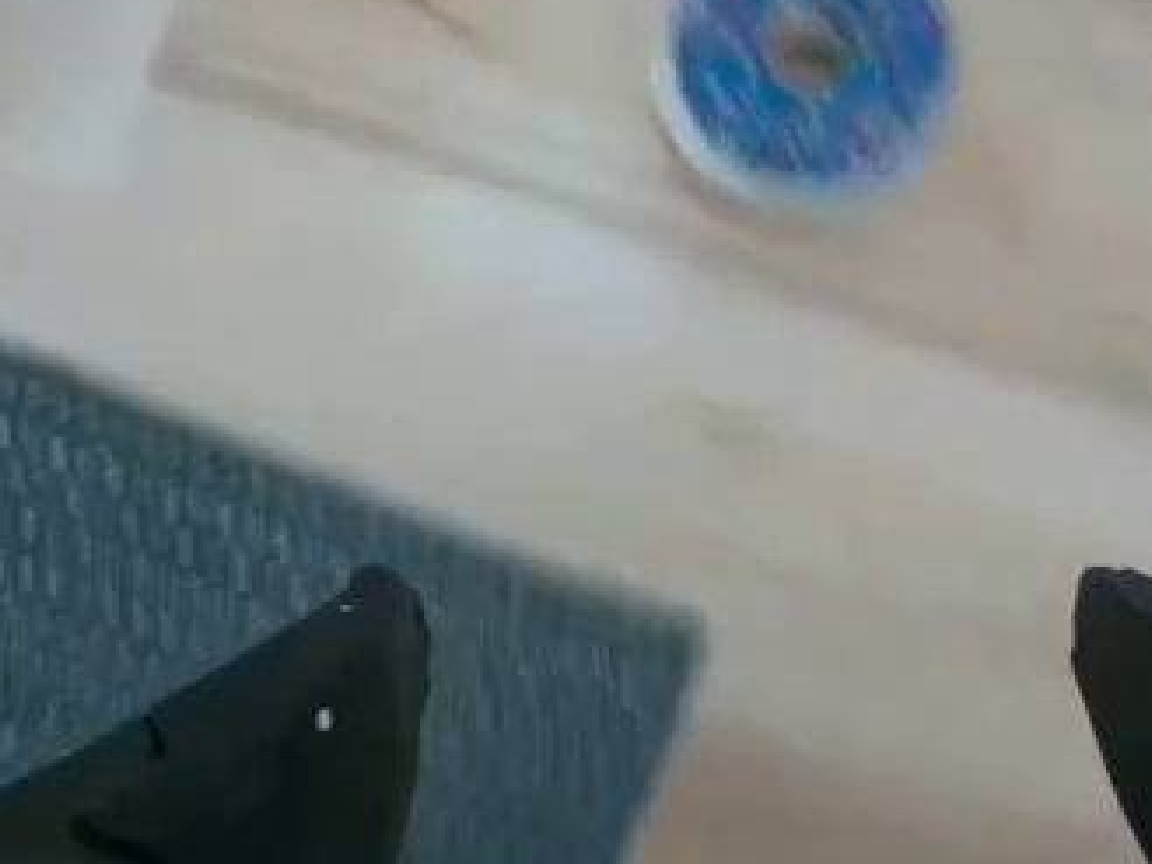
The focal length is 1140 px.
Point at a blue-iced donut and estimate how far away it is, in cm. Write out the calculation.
Location: (803, 75)
Edge pixels: (675, 16), (945, 101)
Size in pixels = √((945 − 675)² + (101 − 16)²) = 283 px
Physical size ≈ 4.5 cm
Distance = focal length × physical size / size in pixels = 1140 × 4.5 / 283 = 18.1 cm
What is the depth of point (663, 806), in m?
0.189
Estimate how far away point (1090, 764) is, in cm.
19.0
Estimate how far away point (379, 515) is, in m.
0.192
